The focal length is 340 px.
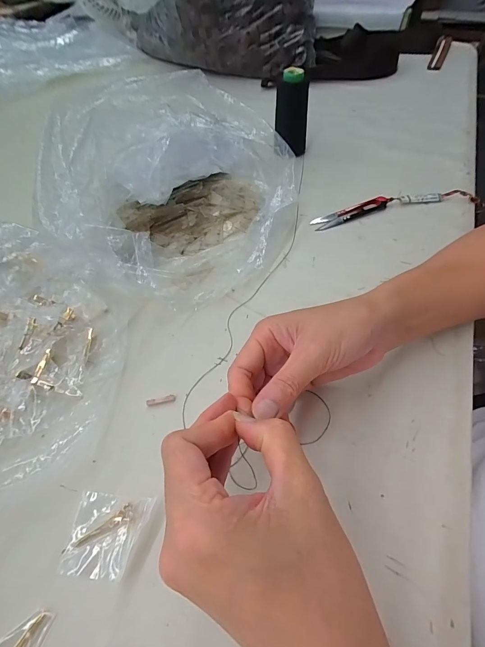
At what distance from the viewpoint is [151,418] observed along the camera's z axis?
0.946ft

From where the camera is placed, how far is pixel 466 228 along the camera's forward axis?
0.416 metres

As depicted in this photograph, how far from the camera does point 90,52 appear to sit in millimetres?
919

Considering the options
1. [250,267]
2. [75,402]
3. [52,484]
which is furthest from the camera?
[250,267]

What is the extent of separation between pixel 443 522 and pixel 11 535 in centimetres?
29.8

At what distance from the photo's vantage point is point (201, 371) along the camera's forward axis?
31.5 cm

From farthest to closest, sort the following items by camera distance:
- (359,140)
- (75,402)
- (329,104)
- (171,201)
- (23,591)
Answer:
(329,104) > (359,140) > (171,201) > (75,402) > (23,591)

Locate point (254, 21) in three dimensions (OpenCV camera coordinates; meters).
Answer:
(0.025, -0.636, 0.708)

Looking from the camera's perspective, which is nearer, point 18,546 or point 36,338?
point 18,546

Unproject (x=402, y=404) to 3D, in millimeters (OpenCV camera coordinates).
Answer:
(133, 67, 279)

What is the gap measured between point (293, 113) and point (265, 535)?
56.6 centimetres

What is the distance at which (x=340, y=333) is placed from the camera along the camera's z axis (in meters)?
0.225

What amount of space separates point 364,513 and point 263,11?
917 mm

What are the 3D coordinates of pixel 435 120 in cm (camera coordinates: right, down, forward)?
(34.0, -35.8, 59.1)

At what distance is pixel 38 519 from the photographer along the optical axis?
0.244 meters

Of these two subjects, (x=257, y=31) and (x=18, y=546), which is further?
(x=257, y=31)

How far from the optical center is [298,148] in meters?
0.552

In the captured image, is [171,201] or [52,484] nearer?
[52,484]

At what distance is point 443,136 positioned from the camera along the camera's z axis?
0.560 metres

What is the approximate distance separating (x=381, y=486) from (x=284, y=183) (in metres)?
0.350

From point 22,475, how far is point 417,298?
1.106 feet

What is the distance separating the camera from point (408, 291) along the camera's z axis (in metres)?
0.262

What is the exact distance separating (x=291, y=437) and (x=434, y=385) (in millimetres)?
180
